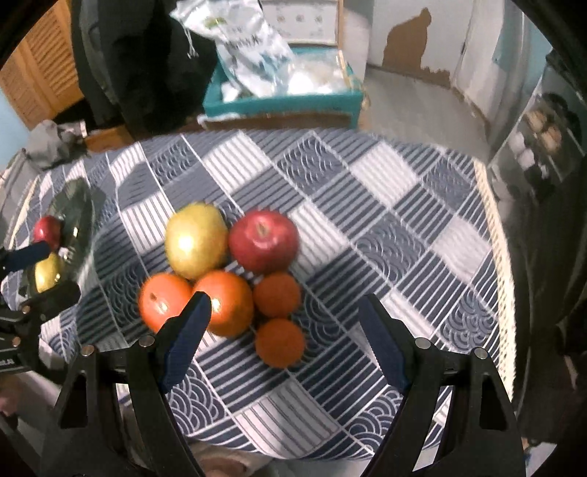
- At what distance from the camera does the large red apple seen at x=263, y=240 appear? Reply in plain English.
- Looking through the camera, the large red apple seen at x=263, y=240 is about 20.7 centimeters away.
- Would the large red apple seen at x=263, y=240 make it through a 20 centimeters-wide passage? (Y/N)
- Y.
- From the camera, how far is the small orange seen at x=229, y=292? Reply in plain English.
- The distance from the camera to the small orange seen at x=229, y=292 is 18.8 centimeters.
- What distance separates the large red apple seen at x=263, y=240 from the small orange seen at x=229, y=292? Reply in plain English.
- The actual distance between the large red apple seen at x=263, y=240 and the small orange seen at x=229, y=292 is close to 5.6 centimeters.
